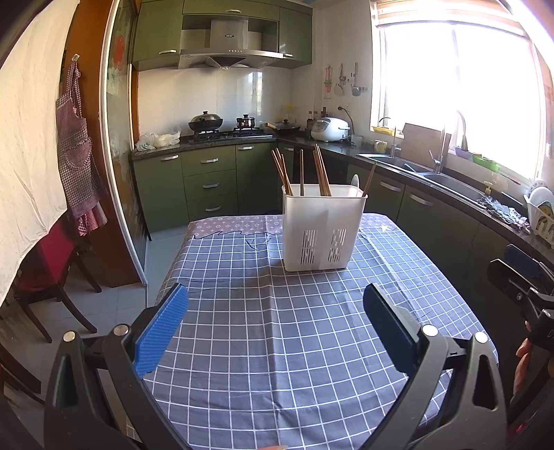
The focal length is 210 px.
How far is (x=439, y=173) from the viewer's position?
97.4 cm

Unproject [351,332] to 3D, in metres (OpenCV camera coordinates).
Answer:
(0.115, 0.160, 0.281)

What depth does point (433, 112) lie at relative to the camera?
1034mm

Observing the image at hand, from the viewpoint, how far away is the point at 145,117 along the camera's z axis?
160.3cm

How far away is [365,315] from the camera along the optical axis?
308mm

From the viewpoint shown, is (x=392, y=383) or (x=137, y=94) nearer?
(x=392, y=383)

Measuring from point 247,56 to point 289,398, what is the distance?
2140mm

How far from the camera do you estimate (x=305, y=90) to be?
6.436ft

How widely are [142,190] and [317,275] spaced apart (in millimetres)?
1633

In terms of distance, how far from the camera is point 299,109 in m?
2.106

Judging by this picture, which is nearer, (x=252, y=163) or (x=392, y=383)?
(x=392, y=383)

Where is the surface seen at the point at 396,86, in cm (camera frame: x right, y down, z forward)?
(97.3, -112.9, 122.2)

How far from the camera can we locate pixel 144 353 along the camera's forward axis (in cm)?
6.1

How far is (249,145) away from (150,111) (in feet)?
3.592

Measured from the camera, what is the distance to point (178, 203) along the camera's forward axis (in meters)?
1.689

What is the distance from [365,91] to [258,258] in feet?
5.727

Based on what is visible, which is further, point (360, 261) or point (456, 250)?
point (456, 250)
